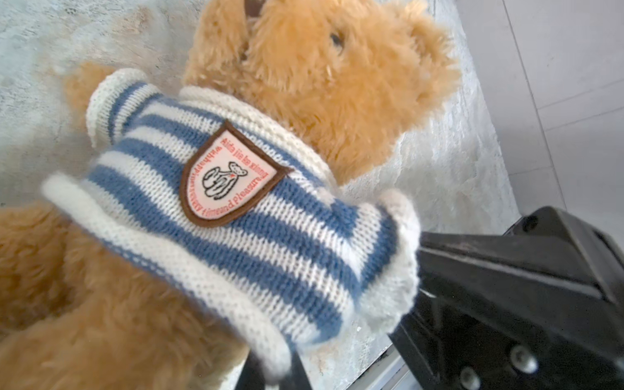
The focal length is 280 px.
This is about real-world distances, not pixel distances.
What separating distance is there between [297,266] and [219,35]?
90mm

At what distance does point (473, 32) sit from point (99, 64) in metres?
0.641

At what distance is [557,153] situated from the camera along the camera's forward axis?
563 mm

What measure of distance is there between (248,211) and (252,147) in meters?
0.021

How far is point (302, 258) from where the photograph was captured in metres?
0.080

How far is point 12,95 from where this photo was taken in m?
0.135

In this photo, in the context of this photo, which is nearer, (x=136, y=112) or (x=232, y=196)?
(x=232, y=196)

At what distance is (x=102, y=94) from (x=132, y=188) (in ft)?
0.217

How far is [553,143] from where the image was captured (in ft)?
1.846

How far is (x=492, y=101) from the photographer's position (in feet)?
1.948

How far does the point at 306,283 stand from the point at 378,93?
0.078 m

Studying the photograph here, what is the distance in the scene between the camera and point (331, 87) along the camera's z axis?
0.111 metres

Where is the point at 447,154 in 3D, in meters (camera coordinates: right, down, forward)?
(0.191, -0.054, 0.435)

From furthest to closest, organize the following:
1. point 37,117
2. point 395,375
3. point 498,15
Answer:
point 498,15
point 395,375
point 37,117

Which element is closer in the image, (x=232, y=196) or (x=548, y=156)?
(x=232, y=196)

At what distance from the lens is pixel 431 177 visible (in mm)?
396

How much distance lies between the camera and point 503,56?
1.867 feet

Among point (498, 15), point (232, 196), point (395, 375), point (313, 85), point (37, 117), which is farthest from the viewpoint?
point (498, 15)

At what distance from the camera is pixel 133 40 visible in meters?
0.183

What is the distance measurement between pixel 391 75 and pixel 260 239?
3.29 inches

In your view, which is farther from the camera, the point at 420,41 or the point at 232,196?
the point at 420,41

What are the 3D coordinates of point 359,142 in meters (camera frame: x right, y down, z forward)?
(0.018, -0.019, 0.116)

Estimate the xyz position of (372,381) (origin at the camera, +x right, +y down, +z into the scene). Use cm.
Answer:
(5.5, 16.3, 27.0)
